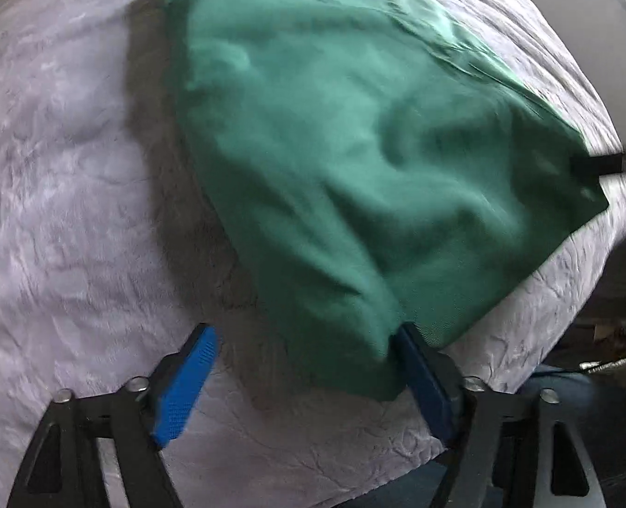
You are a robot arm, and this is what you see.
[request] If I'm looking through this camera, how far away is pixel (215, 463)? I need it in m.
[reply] Pixel (215, 463) sits about 0.117 m away.
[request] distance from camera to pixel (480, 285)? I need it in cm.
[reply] It's about 11.6 cm away.
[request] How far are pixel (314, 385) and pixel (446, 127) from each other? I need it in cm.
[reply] They're about 14.6 cm apart.
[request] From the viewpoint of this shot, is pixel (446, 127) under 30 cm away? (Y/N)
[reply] Y
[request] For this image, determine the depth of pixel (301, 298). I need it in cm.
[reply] Close to 9.9 cm.
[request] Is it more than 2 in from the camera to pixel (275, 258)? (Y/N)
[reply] Y
